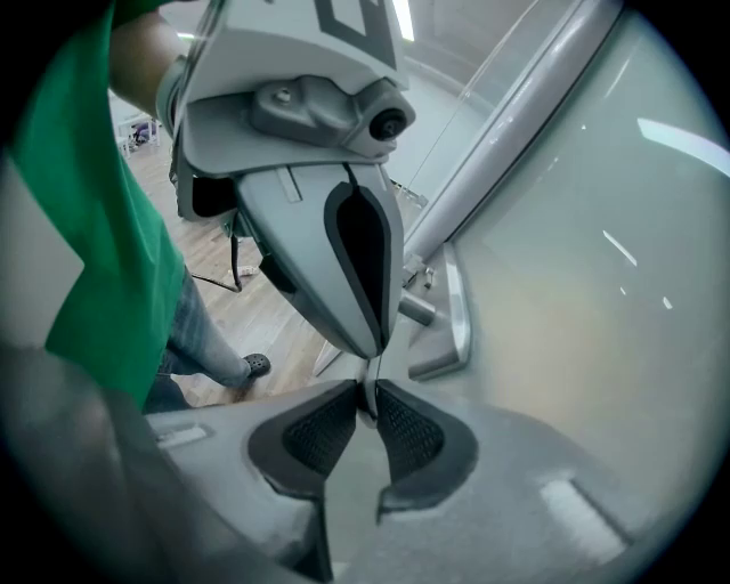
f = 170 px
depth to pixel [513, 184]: 5.6 inches
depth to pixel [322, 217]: 3.4 inches
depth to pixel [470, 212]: 7.8 inches
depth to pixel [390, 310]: 4.7 inches
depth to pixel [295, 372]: 36.8 inches
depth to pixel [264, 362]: 33.5 inches
